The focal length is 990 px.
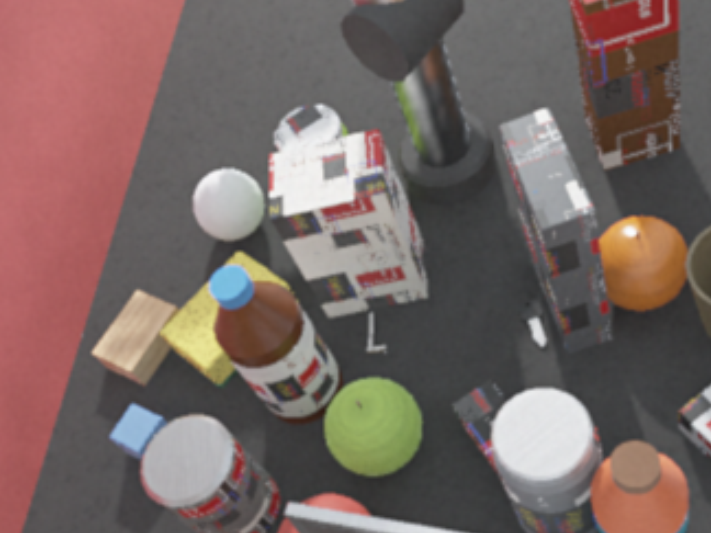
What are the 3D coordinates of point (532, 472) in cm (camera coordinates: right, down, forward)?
(11.3, 13.1, 62.3)

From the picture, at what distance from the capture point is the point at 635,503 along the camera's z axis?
59.4 centimetres

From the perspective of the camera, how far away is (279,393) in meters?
0.803

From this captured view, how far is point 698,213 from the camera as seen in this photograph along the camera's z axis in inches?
33.64

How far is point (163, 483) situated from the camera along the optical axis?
28.64 inches

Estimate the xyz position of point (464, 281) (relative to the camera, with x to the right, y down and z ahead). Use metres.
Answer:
(0.097, 0.014, 0.885)

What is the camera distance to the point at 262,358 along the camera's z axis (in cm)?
75.7

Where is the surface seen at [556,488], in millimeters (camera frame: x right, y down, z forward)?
(130, 143, 631)

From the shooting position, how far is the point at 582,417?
0.634 meters

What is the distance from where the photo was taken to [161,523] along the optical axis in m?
0.835

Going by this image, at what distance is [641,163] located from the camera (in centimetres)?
90.1

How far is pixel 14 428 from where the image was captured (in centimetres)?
110.9
